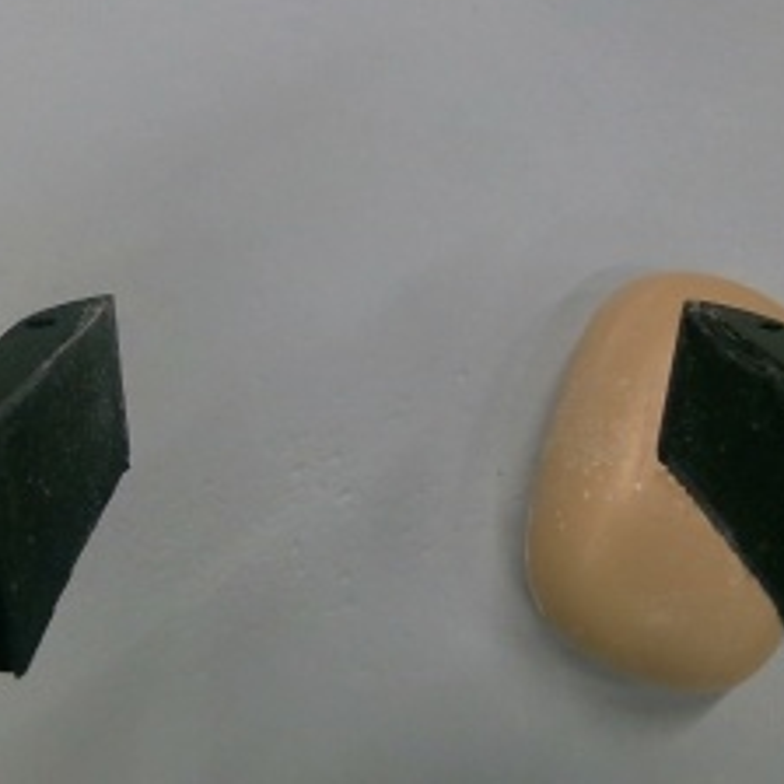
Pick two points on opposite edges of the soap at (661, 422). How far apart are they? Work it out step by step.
True span ≈ 9.1 cm
Opposite edges: (649, 682), (668, 276)
Apparent span = √((668 − 649)² + (682 − 276)²) = 406 px
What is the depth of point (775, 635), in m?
0.150
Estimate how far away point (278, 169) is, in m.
0.208
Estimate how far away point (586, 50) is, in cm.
22.5
